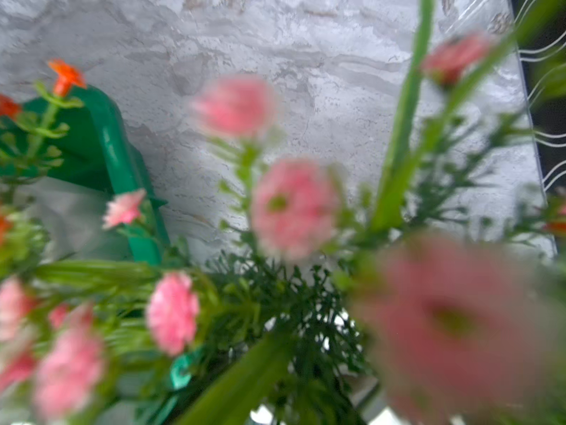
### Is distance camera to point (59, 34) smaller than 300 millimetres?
Yes

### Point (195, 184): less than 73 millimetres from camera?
No

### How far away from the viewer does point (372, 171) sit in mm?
191 millimetres.

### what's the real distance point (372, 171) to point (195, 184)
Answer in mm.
137 millimetres

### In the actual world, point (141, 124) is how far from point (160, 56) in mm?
Roughly 53 millimetres in a straight line.

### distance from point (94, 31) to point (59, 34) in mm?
It's about 27 millimetres.

